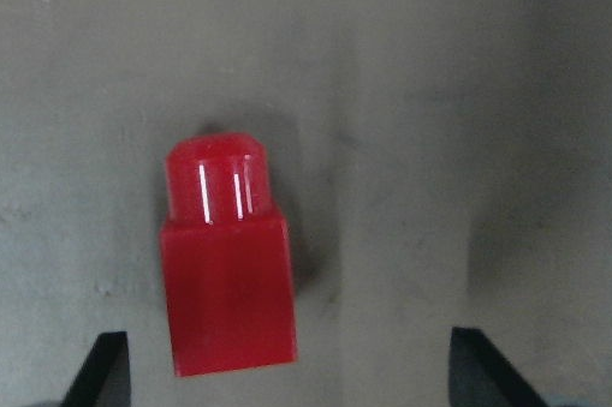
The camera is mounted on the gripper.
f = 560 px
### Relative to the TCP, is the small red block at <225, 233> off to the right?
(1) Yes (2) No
(2)

